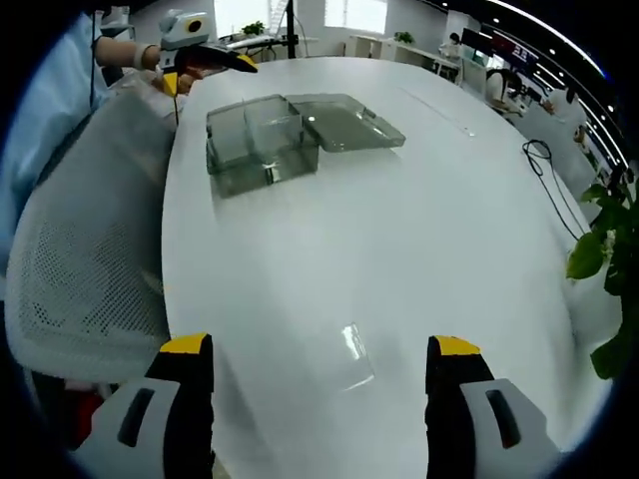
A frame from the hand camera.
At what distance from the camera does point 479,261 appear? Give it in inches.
7.1 in

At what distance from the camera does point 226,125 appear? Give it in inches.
10.2 in

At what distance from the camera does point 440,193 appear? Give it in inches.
8.9 in

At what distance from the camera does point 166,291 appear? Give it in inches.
6.0 in

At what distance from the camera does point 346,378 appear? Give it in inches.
5.1 in

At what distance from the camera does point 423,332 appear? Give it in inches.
5.8 in

